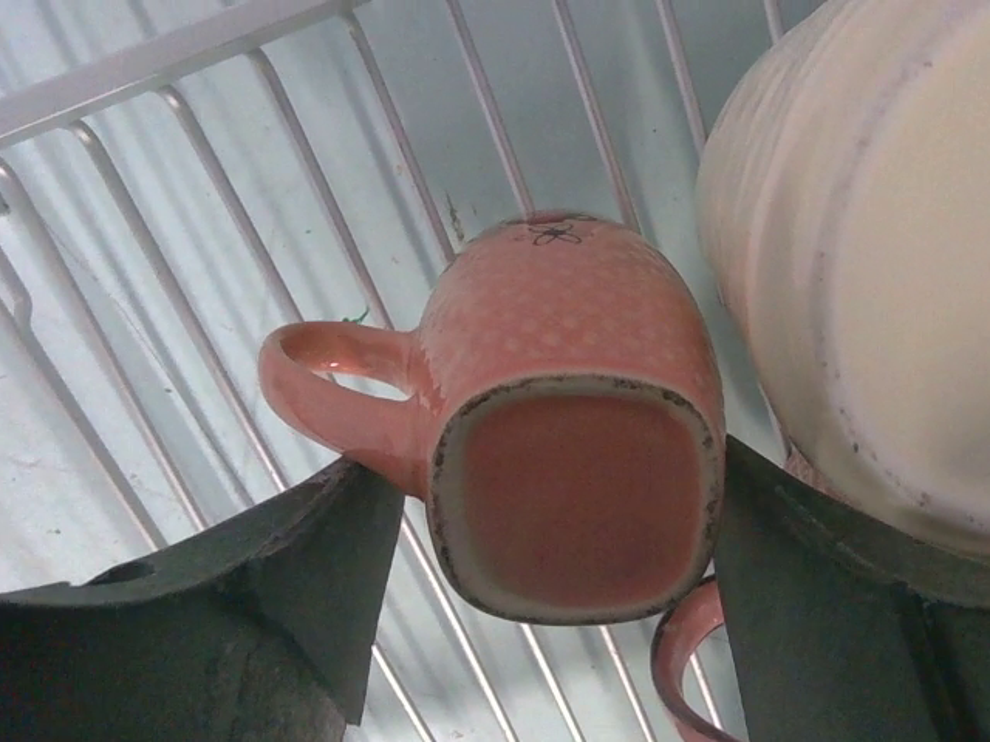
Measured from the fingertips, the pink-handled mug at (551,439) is 2 inches away.
